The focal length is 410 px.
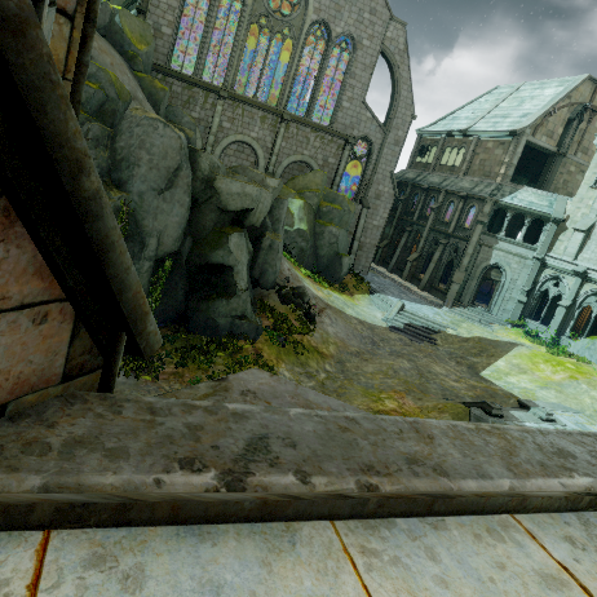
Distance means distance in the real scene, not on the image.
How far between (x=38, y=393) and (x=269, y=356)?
16107 millimetres

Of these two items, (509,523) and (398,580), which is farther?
(509,523)

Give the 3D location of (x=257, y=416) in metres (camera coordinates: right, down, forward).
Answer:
(-0.24, 0.67, 2.44)

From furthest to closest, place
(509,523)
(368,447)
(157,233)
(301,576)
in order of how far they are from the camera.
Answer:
(157,233), (509,523), (368,447), (301,576)

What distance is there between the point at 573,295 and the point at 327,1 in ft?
88.7

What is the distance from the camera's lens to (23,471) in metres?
1.59

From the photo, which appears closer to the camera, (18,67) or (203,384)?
(18,67)

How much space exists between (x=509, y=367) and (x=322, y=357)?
11066 mm

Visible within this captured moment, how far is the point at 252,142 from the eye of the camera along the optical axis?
2964 centimetres

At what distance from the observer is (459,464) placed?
2.68m

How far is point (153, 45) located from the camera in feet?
78.4

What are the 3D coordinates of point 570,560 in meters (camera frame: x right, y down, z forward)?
(1.53, 1.46, 2.58)

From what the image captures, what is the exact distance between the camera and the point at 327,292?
2797 cm

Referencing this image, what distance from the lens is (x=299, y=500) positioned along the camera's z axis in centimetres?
202

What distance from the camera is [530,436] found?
3422mm

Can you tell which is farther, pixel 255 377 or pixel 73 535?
pixel 255 377

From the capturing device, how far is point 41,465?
5.37ft

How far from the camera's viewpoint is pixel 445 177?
127 ft

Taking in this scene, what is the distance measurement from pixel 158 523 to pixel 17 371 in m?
0.88

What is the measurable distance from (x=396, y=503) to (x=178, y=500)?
1.13 meters

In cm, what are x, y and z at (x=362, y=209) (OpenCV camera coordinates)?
(530, -754, 3438)

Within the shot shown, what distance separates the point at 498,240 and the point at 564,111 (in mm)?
11831

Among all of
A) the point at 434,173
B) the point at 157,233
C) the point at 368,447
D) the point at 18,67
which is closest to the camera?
the point at 18,67
